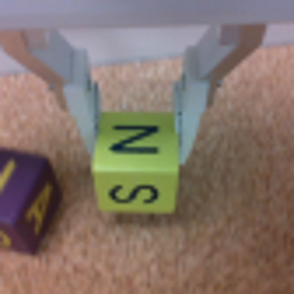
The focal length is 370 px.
> Would you mind estimating how wide the yellow block is? Measure in inches. Digits only.
1.4
> i need the depth for the small dark purple cube
Measure in inches. Digits only.
6.0
